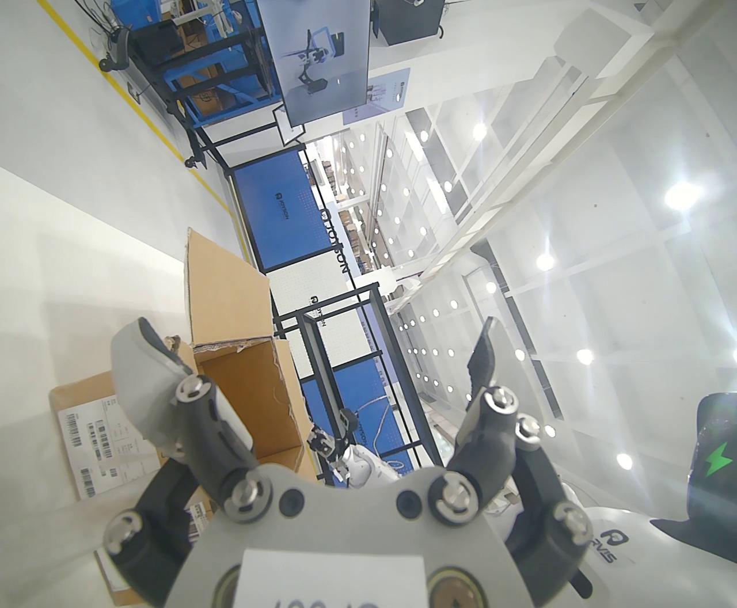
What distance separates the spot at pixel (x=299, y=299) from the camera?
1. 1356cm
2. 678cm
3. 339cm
3.
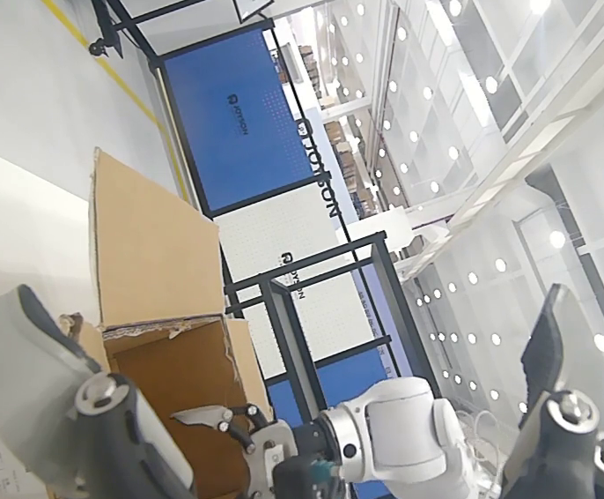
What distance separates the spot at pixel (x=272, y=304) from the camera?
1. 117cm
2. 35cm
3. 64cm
1.
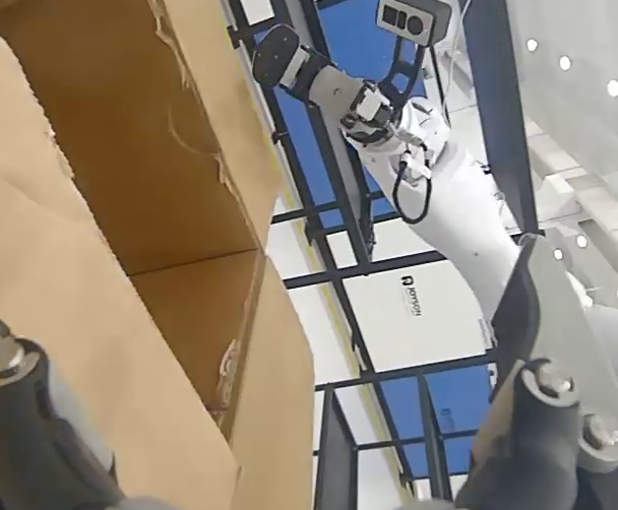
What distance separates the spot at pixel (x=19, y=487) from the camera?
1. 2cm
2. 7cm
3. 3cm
2.
